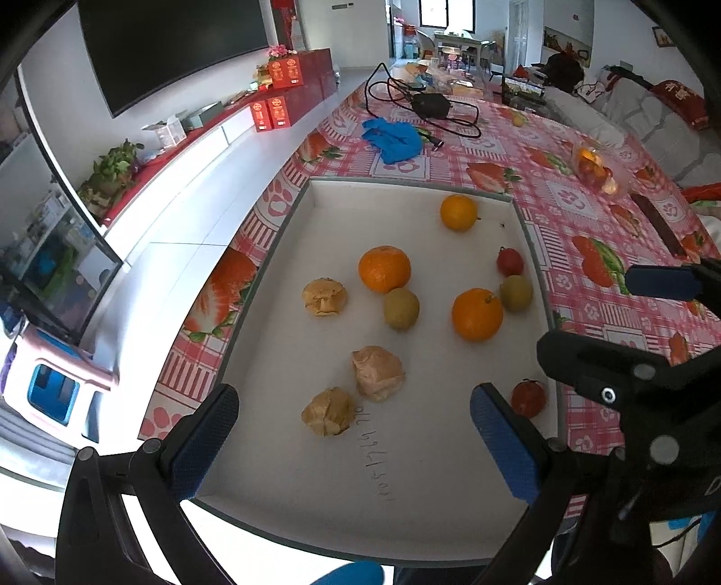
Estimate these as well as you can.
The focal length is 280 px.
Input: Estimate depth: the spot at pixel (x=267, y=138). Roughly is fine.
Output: 173 centimetres
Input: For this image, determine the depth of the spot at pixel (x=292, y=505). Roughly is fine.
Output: 13 centimetres
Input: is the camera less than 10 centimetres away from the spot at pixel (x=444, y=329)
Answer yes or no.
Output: No
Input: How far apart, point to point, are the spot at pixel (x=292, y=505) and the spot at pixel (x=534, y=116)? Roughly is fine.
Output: 85 centimetres
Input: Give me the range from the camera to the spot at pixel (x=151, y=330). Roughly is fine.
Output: 89 centimetres
